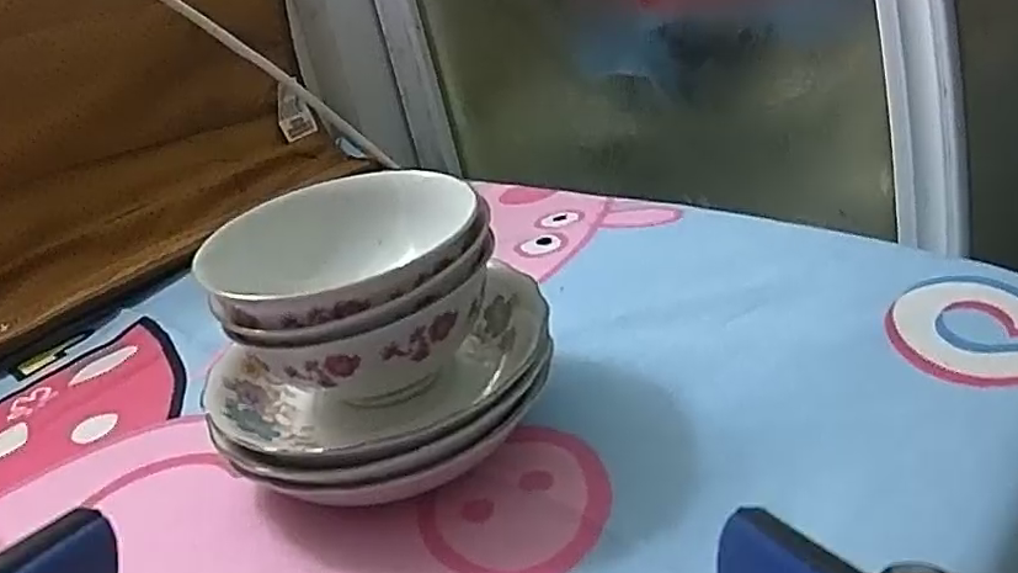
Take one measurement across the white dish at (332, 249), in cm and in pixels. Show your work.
Actual size ≈ 8.9 cm
Edges: (203, 290), (483, 204)
Size in the image = √((483 - 203)² + (290 - 204)²) = 293 px
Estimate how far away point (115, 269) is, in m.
0.566
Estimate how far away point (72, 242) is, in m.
0.602
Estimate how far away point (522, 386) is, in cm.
26.5
